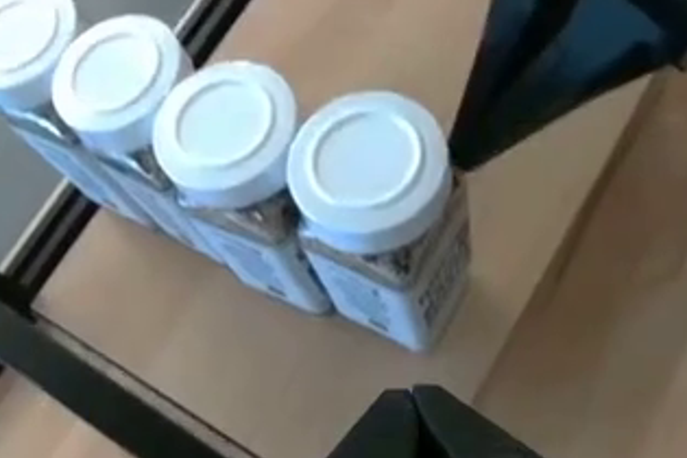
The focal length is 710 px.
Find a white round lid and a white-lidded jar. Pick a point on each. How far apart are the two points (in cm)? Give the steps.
White round lid: pixel (369, 153), depth ≈ 19.1 cm
White-lidded jar: pixel (230, 114), depth ≈ 20.4 cm
Offset across the image ≈ 4.2 cm
Depth offset = 20.4 - 19.1 = 1.3 cm
Total distance = sqrt(offset across the image^2 + depth offset^2) = sqrt(4.2^2 + 1.3^2) = 4.4 cm
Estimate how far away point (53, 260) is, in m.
0.366
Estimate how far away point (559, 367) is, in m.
0.311
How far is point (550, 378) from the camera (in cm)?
31.0
